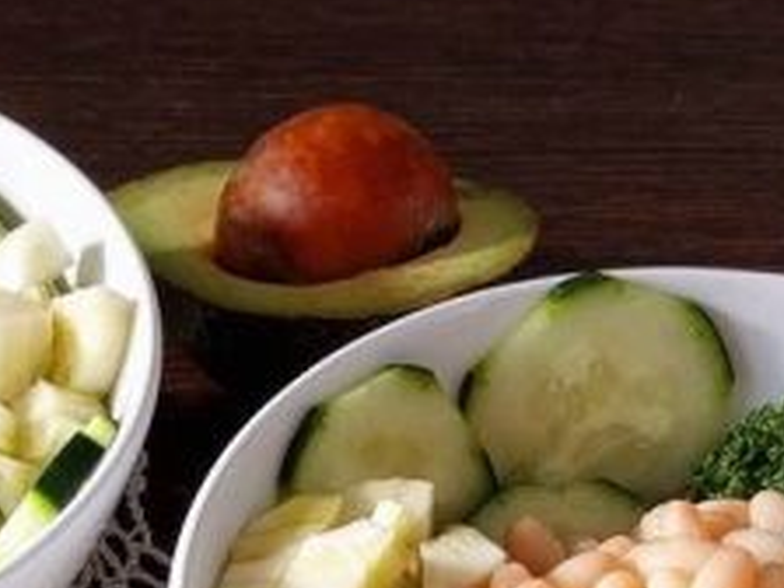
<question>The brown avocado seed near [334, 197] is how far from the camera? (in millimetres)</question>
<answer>659mm</answer>
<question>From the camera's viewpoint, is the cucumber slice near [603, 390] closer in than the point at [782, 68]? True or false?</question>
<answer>true</answer>
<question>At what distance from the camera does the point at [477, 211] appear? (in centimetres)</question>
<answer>68.6cm</answer>
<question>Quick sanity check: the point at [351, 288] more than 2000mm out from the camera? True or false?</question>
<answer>false</answer>
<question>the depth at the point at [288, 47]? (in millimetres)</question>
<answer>795mm</answer>
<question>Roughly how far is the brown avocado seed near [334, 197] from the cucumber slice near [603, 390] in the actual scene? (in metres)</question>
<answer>0.078m</answer>
